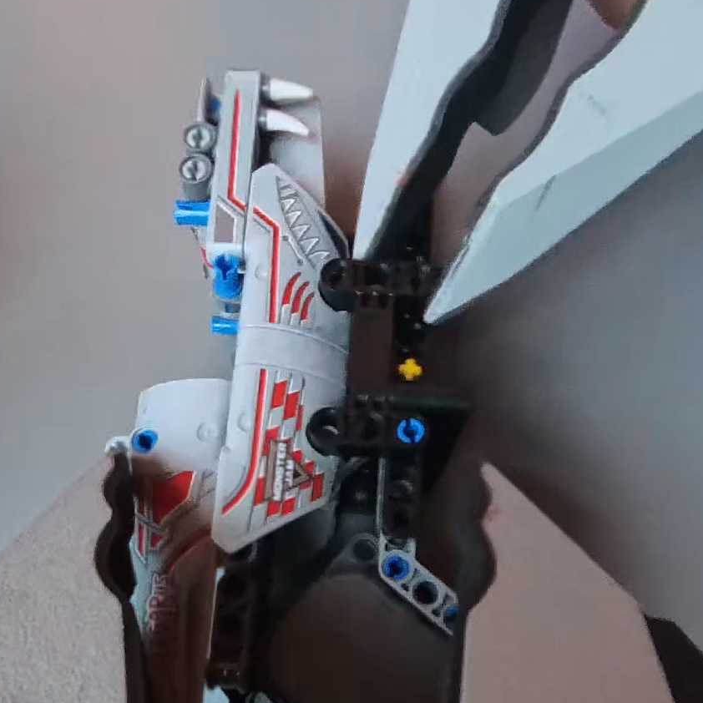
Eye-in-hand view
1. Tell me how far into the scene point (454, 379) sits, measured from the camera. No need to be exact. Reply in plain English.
About 200 mm from the camera.
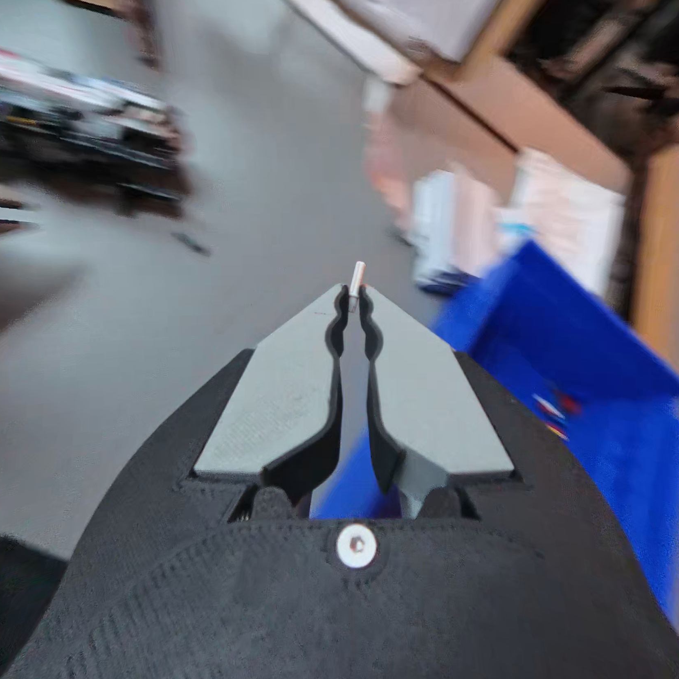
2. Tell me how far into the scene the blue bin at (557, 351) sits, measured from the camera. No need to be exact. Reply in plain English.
About 316 mm from the camera.
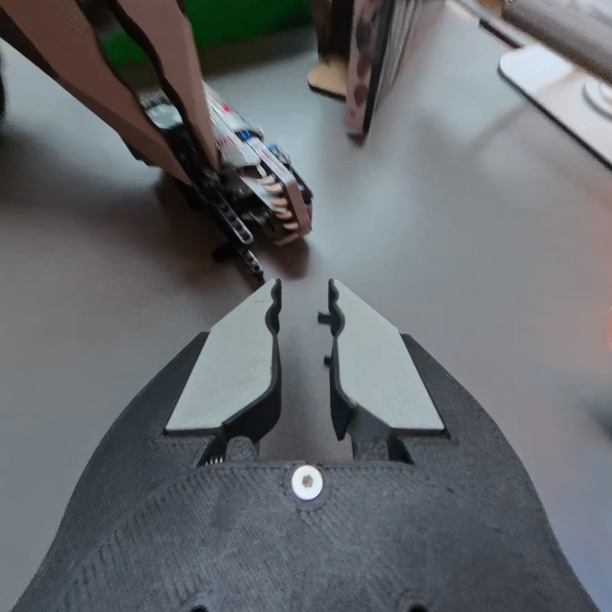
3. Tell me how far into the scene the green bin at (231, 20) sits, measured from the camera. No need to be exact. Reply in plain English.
About 292 mm from the camera.
